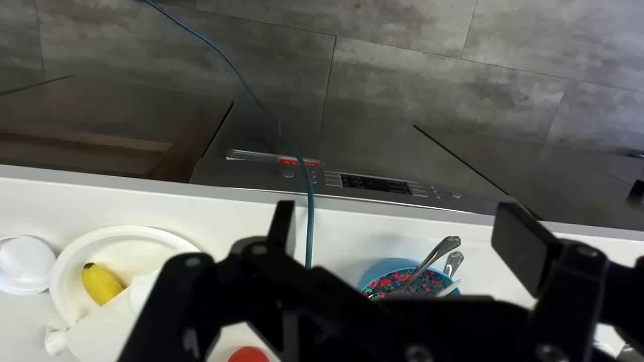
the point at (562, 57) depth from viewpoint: 1.4 meters
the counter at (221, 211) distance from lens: 0.5 meters
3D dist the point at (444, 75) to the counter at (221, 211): 1.2 meters
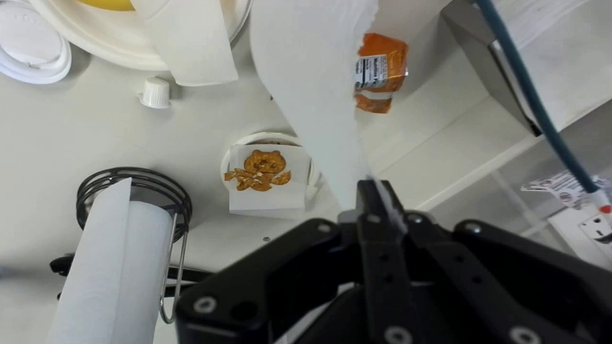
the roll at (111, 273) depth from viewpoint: 0.4 meters
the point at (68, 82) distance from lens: 0.4 meters
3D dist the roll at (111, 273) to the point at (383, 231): 0.4 meters
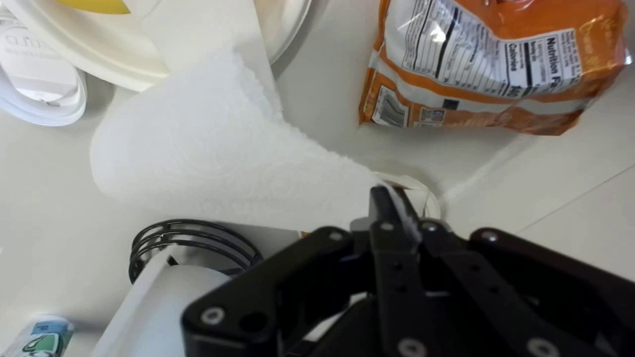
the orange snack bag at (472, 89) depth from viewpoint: 0.2 meters
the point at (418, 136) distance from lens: 0.3 meters
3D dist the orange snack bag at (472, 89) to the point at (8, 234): 0.5 meters
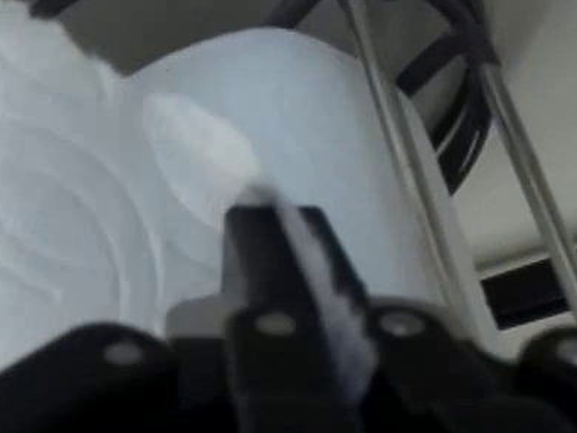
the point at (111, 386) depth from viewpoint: 0.1 meters
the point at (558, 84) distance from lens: 0.4 meters
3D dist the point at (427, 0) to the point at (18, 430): 0.2 meters
